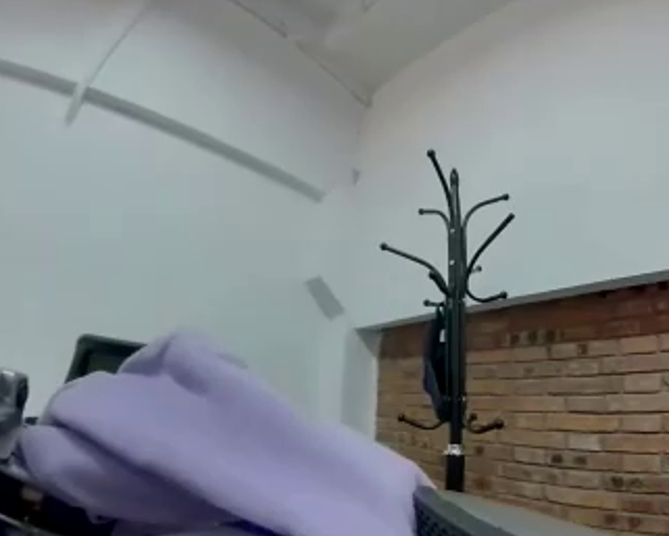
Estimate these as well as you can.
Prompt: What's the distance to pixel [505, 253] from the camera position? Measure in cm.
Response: 94.5

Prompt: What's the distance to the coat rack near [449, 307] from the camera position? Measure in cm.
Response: 72.7

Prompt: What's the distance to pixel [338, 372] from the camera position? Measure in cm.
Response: 139.8

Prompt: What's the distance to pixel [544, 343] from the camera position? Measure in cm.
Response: 85.5

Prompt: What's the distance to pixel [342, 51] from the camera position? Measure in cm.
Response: 191.3

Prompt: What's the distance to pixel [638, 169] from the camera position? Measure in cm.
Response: 64.9

